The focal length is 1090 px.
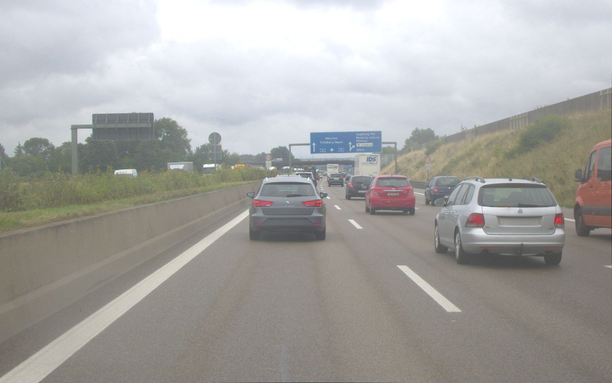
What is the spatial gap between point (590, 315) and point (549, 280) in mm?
3982

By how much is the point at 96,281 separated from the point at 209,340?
3782mm

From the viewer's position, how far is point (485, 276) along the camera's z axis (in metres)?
16.5

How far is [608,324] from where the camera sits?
1117 centimetres

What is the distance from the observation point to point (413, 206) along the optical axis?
38981 mm

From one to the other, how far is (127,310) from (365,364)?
402cm

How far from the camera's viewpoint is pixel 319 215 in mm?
22762

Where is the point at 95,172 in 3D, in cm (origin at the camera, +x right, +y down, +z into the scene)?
(-535, -39, 2803)

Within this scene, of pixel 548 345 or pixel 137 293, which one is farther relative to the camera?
pixel 137 293

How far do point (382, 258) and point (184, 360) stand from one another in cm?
1107

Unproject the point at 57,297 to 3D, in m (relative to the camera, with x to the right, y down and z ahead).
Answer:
(-2.57, 1.14, 11.42)

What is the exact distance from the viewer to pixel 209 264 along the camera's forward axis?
1815cm

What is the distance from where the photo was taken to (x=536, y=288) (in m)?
14.8

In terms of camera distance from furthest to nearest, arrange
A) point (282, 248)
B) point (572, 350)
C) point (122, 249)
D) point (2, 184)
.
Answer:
point (282, 248)
point (2, 184)
point (122, 249)
point (572, 350)

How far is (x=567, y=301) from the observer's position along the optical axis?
13.1 m

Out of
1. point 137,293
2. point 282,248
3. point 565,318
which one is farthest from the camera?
point 282,248

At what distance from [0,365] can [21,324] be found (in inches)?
57.6

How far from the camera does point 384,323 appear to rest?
1125 centimetres

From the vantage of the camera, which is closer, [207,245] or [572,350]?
[572,350]

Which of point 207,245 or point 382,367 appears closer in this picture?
point 382,367

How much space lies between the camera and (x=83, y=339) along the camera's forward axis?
9.92 m

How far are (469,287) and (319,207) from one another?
27.4 feet

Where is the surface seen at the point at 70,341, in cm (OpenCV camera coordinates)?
(-210, 137, 982)
